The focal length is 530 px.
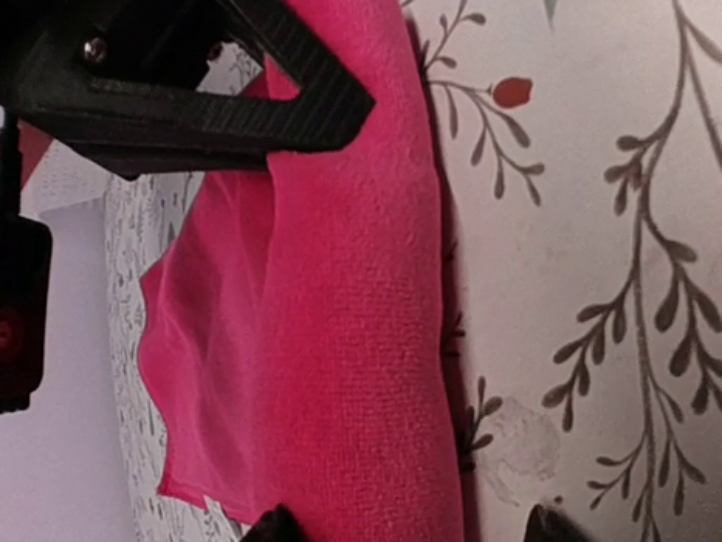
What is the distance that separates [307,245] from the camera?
10.4 cm

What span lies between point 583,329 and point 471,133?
1.96 inches

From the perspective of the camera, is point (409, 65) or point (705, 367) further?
point (409, 65)

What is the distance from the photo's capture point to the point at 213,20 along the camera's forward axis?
13.3 centimetres

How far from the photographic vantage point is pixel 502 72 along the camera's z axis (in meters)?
0.105

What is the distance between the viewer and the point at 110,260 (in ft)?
1.946

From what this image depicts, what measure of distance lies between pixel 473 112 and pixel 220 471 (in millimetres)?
172

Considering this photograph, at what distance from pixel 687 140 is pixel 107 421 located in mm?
657

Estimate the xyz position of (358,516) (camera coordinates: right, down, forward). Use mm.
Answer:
(-1, 44, 88)

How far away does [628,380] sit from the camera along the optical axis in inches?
3.16

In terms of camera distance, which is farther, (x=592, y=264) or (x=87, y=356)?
(x=87, y=356)

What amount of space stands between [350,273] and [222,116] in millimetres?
44

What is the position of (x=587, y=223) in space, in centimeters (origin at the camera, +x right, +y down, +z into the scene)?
(4.0, -0.8, 8.8)

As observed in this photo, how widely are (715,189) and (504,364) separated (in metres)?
0.054

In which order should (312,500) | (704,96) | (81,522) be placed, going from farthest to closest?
1. (81,522)
2. (312,500)
3. (704,96)

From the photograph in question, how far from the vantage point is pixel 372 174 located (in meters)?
0.106

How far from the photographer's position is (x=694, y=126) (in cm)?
7.0

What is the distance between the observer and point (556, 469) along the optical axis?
0.091 metres

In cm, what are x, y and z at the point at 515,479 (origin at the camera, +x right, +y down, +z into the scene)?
(3.1, 4.3, 9.9)

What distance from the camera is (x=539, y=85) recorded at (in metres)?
0.097

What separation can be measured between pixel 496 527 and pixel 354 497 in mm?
37

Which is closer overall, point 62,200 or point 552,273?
point 552,273

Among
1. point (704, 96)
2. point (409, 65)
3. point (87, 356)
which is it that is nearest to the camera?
point (704, 96)
